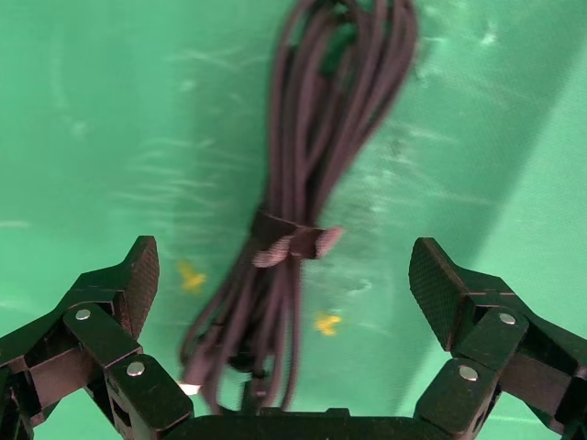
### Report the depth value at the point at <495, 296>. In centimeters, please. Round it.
12 centimeters.

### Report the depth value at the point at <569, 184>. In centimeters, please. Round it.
18 centimeters.

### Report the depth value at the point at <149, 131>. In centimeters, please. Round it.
16 centimeters.

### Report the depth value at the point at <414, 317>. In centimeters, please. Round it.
19 centimeters.

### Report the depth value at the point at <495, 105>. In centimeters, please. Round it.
17 centimeters.

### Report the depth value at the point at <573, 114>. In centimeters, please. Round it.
17 centimeters.

